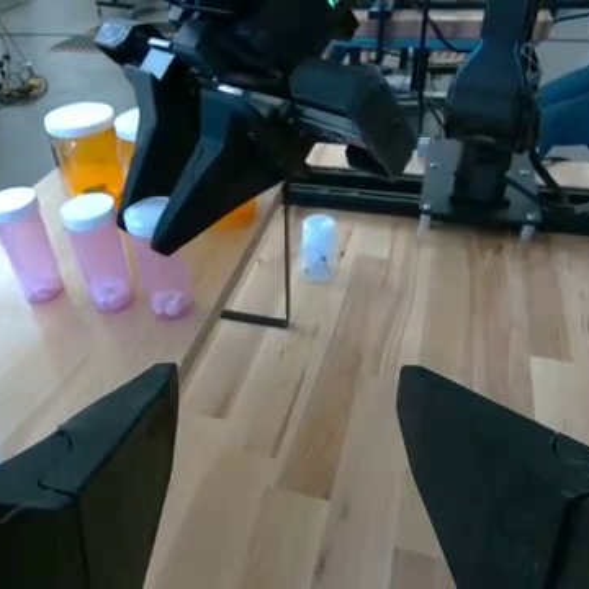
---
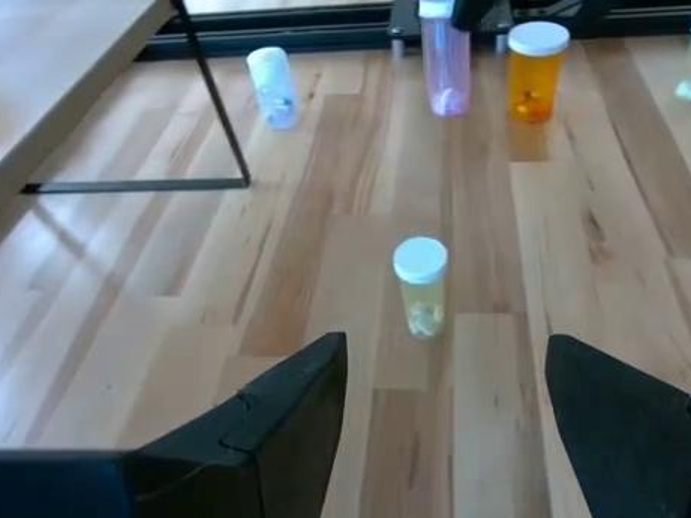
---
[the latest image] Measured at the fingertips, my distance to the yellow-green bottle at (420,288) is 5.3 inches.
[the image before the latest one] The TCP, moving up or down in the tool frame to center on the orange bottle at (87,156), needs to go 1.0 inches up.
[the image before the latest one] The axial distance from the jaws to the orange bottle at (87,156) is 10.4 inches.
